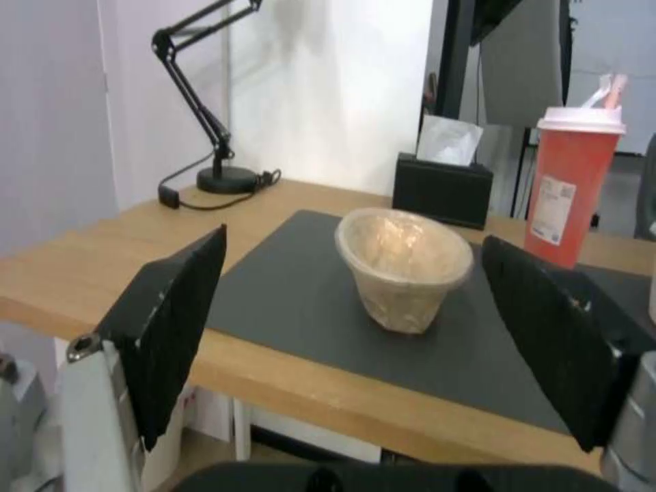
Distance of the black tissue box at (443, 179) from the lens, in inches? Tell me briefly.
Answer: Looking through the camera, the black tissue box at (443, 179) is about 27.3 in away.
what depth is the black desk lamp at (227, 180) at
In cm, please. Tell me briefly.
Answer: In camera coordinates, the black desk lamp at (227, 180) has a depth of 76.1 cm.
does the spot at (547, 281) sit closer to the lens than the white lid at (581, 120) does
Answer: yes
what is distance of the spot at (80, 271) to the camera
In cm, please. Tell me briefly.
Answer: The z-distance from the camera to the spot at (80, 271) is 42.1 cm.
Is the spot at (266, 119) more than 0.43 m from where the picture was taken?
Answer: yes
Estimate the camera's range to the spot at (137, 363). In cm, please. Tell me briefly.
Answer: The spot at (137, 363) lies at roughly 7.7 cm from the camera.
